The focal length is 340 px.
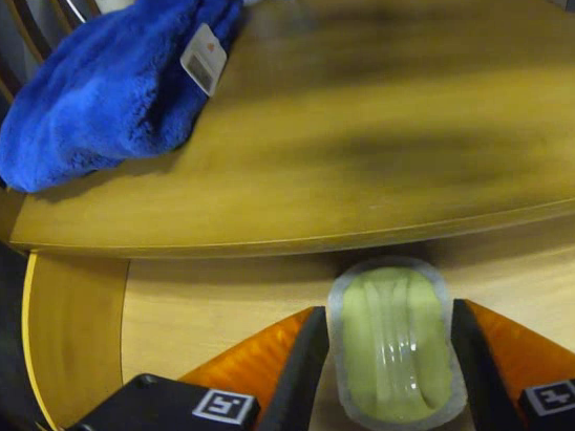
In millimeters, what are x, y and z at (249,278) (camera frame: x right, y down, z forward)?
(-33, 58, 272)

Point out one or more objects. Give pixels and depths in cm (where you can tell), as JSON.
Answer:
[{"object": "tabletop", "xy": [387, 131], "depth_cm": 14.1}, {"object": "pale green packet", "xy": [394, 347]}, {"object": "blue fluffy towel", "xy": [114, 84], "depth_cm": 13.9}]

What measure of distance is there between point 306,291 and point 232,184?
13.0cm

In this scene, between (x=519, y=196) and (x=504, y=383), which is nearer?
(x=504, y=383)

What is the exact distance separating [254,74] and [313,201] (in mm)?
121

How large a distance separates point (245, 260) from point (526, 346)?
22.5 centimetres

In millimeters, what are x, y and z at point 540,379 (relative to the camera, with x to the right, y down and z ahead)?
(64, 57, 66)

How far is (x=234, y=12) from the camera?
0.23 m

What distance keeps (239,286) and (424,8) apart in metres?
0.29

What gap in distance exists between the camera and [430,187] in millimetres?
119

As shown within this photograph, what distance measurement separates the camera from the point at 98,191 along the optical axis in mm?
190

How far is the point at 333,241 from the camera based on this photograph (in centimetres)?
12.7

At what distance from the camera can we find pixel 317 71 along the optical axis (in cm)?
18.4

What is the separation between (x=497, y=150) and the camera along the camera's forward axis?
0.12m

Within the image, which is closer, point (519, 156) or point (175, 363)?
point (519, 156)

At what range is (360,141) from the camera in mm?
143

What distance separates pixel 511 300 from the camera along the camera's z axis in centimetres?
18.8

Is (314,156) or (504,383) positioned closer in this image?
(504,383)
